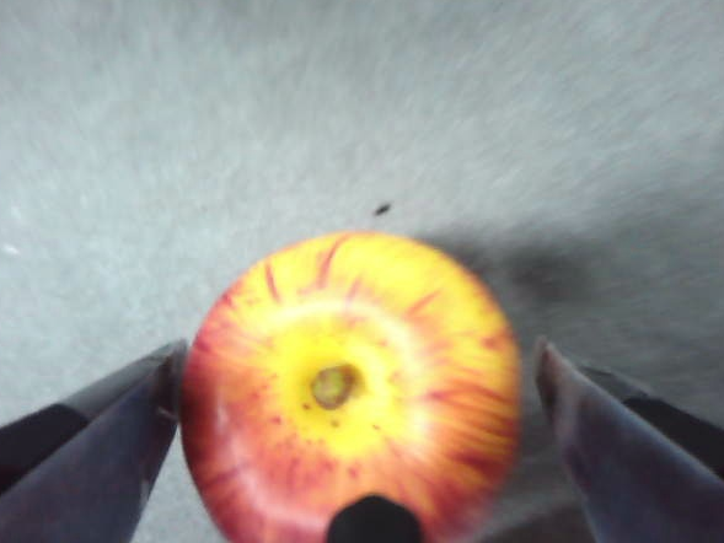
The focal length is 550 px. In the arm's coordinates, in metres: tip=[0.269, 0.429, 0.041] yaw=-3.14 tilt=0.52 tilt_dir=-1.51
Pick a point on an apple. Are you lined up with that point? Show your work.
Apple: pixel (348, 388)
Spot straight below the gripper: (364, 353)
Offset right in the image ~ -0.001 m
Offset up in the image ~ -0.005 m
Image right, in the arm's axes = (cos(yaw), sin(yaw)) = (cos(-3.14), sin(-3.14)) = (-1.000, -0.002)
Image up, in the arm's axes = (-sin(yaw), cos(yaw)) = (0.002, -1.000)
Move = offset right * image right + offset up * image up = -0.001 * (-1.000, -0.002) + (-0.005) * (0.002, -1.000) = (0.001, 0.005) m
Target = tip + move = (0.269, 0.429) + (0.001, 0.005) = (0.270, 0.434) m
Length of the move = sqrt(0.001**2 + 0.005**2) = 0.005 m
Lined up (within 0.02 m)? 0.005 < 0.02, so yes
